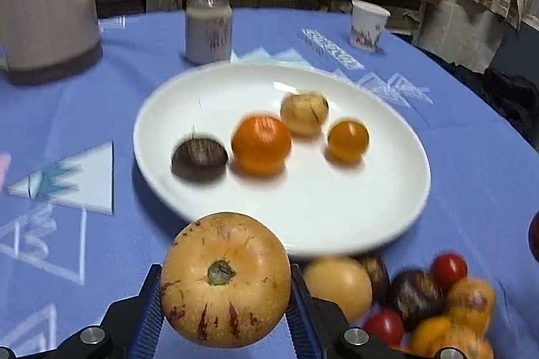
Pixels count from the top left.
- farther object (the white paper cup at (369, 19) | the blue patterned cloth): the white paper cup
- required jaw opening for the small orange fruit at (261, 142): 0.046 m
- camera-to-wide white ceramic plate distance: 0.247 m
